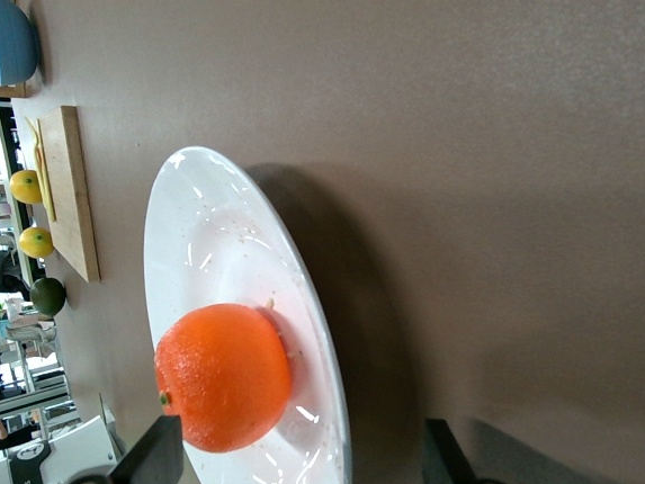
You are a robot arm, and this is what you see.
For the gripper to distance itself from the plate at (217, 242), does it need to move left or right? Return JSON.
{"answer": "right"}
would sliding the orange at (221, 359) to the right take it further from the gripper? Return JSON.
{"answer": false}
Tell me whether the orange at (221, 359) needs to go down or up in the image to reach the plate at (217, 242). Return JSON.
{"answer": "up"}
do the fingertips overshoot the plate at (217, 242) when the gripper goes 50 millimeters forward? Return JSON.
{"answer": false}
